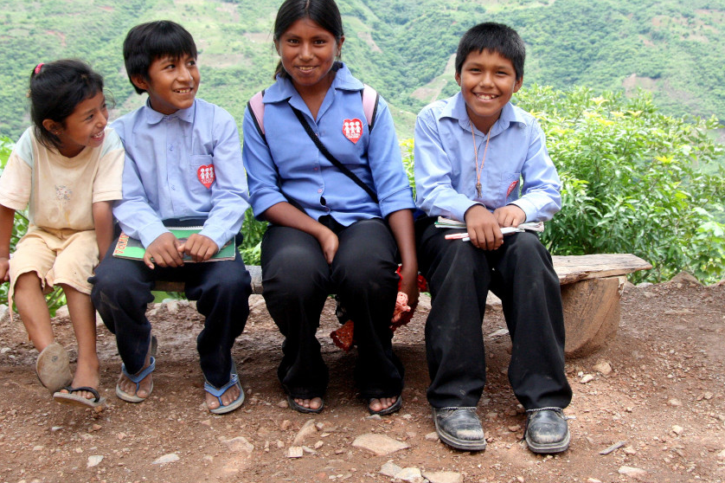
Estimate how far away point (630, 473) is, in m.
2.027
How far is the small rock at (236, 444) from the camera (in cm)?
218.0
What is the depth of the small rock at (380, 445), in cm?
216.2
